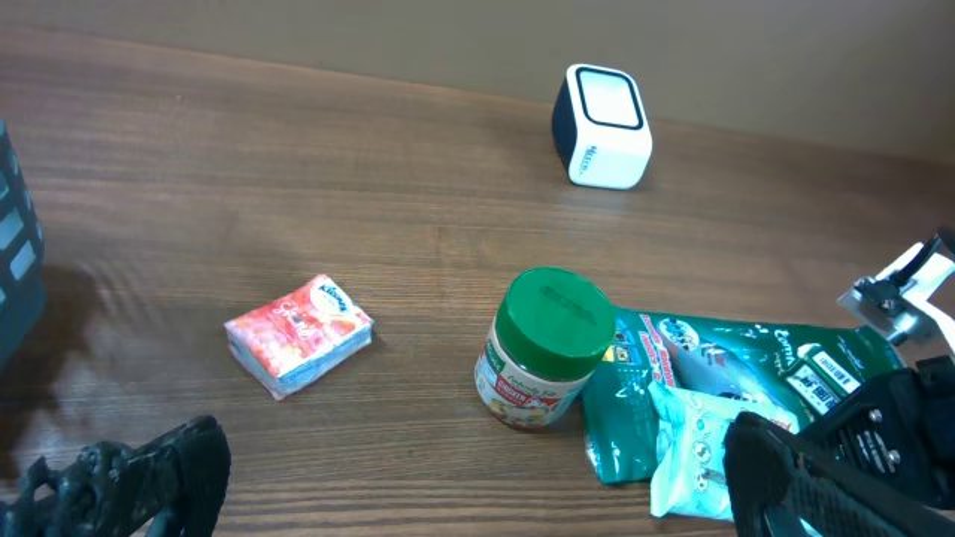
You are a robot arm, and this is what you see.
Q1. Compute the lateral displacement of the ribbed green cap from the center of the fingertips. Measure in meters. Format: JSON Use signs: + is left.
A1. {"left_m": -0.043}

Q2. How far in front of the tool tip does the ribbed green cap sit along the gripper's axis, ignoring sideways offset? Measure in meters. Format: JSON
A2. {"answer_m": 0.156}

